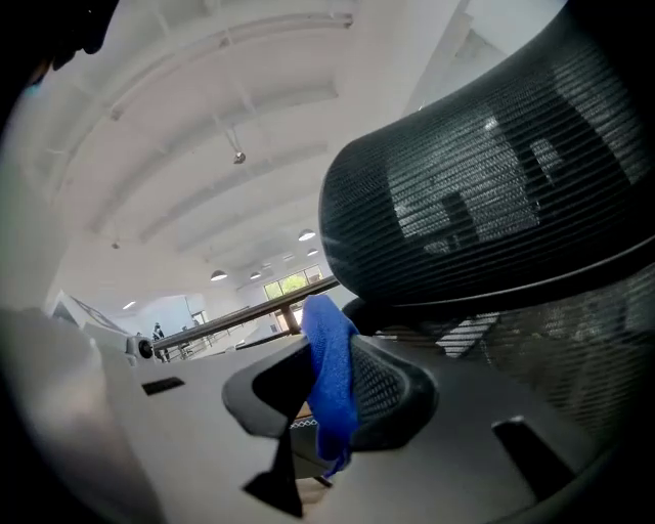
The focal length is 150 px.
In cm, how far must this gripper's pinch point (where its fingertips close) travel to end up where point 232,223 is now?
492.2

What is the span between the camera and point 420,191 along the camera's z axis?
0.079 m

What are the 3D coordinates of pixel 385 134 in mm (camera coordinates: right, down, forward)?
(39, -91, 91)

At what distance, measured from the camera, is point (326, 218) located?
101mm

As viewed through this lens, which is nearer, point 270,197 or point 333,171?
point 333,171

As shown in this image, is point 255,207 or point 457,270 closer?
point 457,270

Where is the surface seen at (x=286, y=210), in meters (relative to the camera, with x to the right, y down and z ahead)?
(-1.396, -1.534, 4.525)

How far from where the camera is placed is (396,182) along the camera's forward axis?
0.086 meters

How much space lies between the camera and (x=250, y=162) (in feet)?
8.452

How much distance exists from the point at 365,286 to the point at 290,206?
478.9 centimetres

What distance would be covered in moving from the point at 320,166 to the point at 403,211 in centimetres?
413.9

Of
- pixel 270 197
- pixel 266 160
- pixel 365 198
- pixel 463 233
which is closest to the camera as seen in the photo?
pixel 463 233

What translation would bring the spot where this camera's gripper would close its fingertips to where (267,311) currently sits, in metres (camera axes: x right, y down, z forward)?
(-0.397, 0.272, 0.804)

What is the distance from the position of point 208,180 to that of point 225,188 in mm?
454

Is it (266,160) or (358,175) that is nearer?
(358,175)

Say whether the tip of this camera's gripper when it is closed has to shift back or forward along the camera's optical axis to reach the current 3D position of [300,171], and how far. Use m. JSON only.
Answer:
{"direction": "forward", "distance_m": 3.292}

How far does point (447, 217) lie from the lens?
72 mm

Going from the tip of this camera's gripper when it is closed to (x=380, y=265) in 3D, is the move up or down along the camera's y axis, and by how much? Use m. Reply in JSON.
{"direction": "up", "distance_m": 0.050}

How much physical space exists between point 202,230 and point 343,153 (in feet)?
16.522

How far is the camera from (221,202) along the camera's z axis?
10.267ft

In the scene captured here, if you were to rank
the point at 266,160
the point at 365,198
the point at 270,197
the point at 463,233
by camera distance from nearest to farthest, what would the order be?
the point at 463,233, the point at 365,198, the point at 266,160, the point at 270,197

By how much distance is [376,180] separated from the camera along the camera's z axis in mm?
91

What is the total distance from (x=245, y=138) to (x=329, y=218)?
319.9 centimetres

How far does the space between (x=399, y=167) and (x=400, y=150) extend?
1.3 centimetres

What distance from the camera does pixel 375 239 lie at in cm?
9.3

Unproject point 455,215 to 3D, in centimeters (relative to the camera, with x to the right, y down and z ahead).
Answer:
(6.8, -2.4, 6.9)

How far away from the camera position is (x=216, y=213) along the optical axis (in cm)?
333.5
